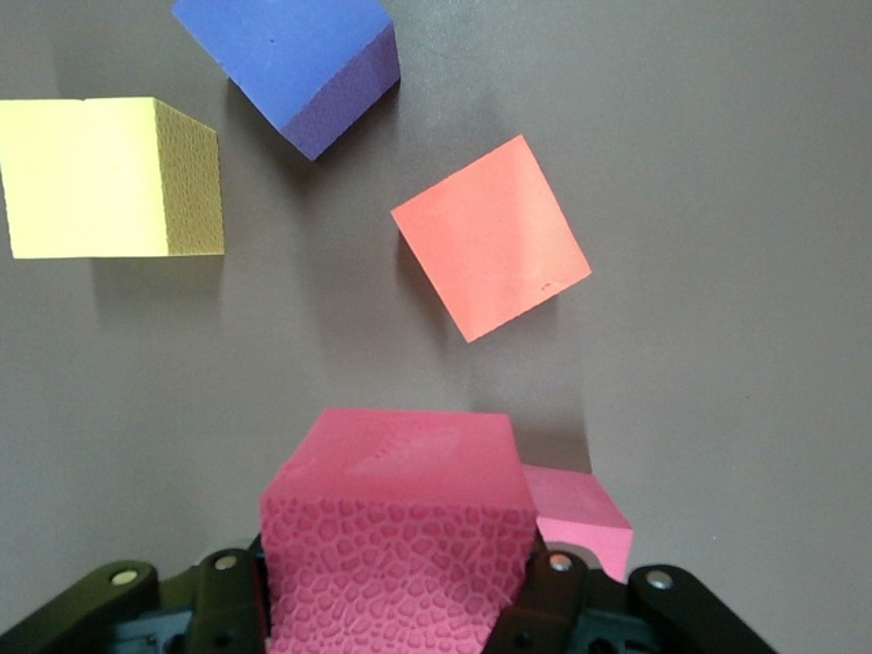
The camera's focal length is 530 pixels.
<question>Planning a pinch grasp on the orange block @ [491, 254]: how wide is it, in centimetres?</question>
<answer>I'd estimate 5.9 cm.</answer>
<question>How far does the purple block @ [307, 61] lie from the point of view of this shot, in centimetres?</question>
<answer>Estimated at 19.9 cm.</answer>
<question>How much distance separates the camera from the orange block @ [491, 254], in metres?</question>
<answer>Estimated at 0.212 m.</answer>
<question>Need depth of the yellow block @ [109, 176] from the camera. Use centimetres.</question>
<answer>20.4 cm or so.</answer>
